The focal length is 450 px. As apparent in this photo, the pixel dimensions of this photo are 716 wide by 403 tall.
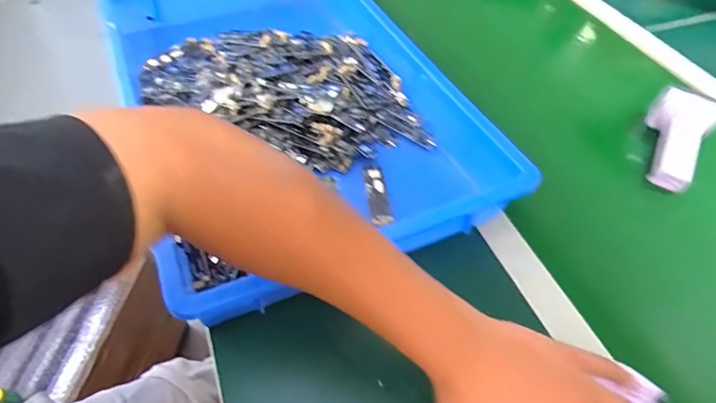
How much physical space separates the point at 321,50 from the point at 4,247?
1.766ft

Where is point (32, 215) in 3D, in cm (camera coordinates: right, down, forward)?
(-16.5, 0.7, 21.5)

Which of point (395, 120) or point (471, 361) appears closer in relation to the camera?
point (471, 361)

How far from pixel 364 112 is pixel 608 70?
79.2cm

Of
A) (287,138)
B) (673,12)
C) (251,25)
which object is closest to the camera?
(287,138)

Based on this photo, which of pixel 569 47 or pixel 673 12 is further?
pixel 569 47

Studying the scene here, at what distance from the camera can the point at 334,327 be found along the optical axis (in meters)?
0.425

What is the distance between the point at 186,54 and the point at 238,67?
0.113 metres

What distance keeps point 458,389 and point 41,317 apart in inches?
10.86

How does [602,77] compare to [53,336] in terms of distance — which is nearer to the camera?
[53,336]

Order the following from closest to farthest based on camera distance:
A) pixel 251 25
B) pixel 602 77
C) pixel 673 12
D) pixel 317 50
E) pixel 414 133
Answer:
pixel 414 133
pixel 317 50
pixel 251 25
pixel 673 12
pixel 602 77

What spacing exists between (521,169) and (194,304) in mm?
332

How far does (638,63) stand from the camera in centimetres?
104.5

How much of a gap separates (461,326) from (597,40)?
100.2 centimetres

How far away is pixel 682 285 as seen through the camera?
1.021 m

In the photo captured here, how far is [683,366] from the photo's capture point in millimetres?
992

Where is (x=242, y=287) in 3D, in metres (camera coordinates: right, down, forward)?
(-0.096, 0.070, 0.369)

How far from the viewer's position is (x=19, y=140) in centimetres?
22.6

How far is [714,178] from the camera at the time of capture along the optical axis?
0.994 meters

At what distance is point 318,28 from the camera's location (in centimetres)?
84.0

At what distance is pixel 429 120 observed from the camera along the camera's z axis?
0.593 m

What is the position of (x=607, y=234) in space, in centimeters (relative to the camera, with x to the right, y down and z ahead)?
(59.1, 7.6, 115.0)

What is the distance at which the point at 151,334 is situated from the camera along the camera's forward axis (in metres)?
0.887
